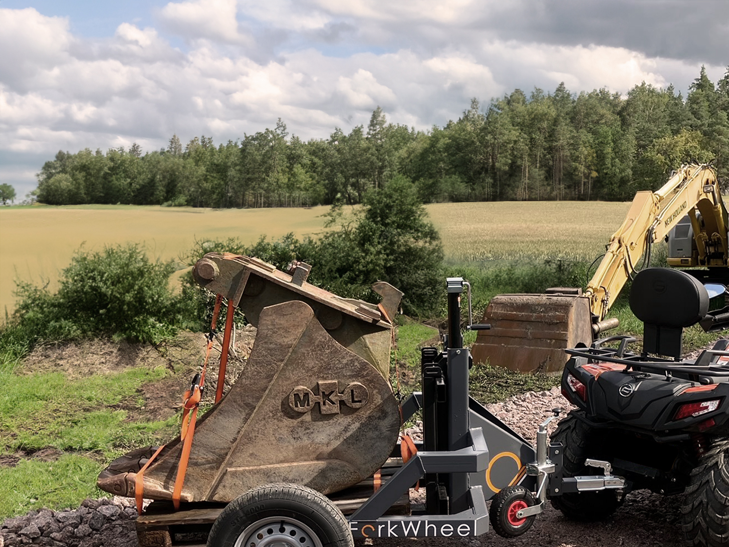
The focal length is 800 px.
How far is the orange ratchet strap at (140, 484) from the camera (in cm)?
428.9
